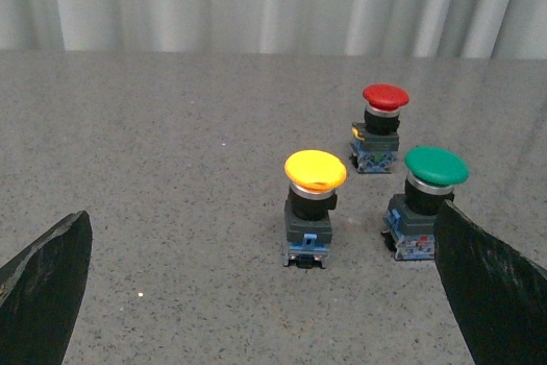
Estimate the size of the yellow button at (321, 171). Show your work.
Actual size ≈ 3.8 cm
Opposite edges: (286, 171), (346, 171)
Apparent size = 346 - 286 = 60 px
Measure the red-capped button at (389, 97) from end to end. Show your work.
Actual size ≈ 3.7 cm
Opposite edges: (364, 97), (408, 97)
Apparent size = 408 - 364 = 44 px
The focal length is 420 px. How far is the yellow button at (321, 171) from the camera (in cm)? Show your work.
Distance from the camera = focal length · actual size / apparent size = 420 · 3.8 / 60 = 26.6 cm
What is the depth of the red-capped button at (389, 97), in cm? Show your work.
Distance from the camera = focal length · actual size / apparent size = 420 · 3.7 / 44 = 35.3 cm
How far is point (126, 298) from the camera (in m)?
0.27
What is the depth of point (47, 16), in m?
0.71
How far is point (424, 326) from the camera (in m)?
0.25
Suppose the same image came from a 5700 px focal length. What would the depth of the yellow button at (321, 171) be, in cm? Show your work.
Distance from the camera = focal length · actual size / apparent size = 5700 · 3.8 / 60 = 361.0 cm
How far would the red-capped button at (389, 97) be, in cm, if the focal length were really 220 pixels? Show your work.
Distance from the camera = focal length · actual size / apparent size = 220 · 3.7 / 44 = 18.5 cm
